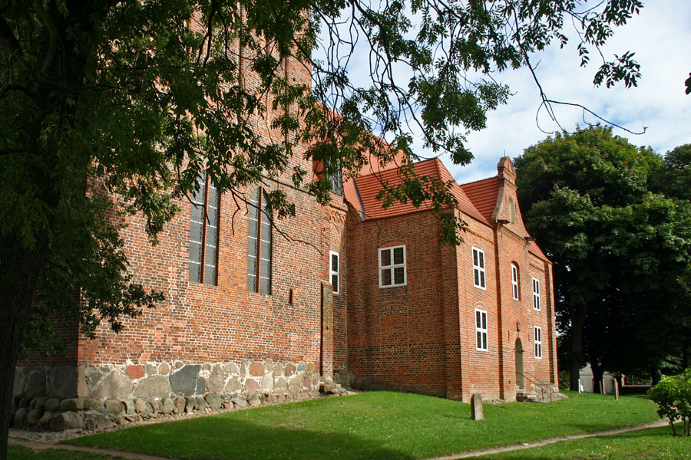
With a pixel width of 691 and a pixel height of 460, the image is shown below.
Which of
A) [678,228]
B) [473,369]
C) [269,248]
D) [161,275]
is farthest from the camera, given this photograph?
[678,228]

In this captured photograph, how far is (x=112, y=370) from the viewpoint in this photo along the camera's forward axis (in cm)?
1364

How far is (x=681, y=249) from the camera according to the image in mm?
32188

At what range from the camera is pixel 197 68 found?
26.4ft

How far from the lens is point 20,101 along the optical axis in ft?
23.2

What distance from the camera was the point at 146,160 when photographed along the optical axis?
8.02 meters

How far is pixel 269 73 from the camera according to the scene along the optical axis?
991cm

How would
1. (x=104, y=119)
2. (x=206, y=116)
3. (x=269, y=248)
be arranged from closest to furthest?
(x=104, y=119) < (x=206, y=116) < (x=269, y=248)

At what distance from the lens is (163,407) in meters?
14.4

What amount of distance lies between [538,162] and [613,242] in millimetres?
7622

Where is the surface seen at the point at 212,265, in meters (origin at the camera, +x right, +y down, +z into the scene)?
(-3.62, 0.97, 16.72)

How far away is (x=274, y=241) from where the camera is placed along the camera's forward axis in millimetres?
18844

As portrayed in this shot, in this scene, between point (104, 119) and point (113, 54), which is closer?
point (104, 119)

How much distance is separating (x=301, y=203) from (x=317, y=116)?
396 inches

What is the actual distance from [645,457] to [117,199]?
1150 centimetres

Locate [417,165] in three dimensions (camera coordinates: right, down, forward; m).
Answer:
(3.09, -2.80, 26.50)

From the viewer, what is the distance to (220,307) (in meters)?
16.6

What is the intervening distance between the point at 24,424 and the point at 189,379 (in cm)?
376

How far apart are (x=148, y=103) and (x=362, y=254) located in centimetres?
1685

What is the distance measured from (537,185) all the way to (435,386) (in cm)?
2161

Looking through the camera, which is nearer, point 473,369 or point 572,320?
point 473,369

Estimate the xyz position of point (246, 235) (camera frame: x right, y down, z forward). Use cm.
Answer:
(-287, 17, 1775)
